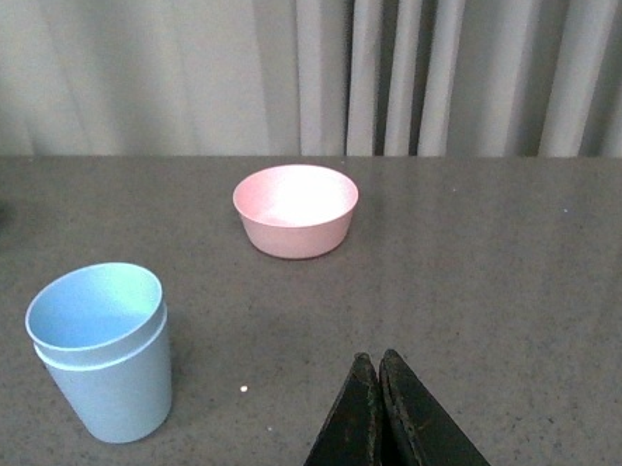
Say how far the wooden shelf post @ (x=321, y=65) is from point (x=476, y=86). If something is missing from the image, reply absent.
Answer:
absent
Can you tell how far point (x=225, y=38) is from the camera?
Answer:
64.1 cm
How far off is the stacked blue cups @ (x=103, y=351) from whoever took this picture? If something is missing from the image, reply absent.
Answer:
30.1 cm
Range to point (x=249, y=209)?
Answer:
56.0 cm
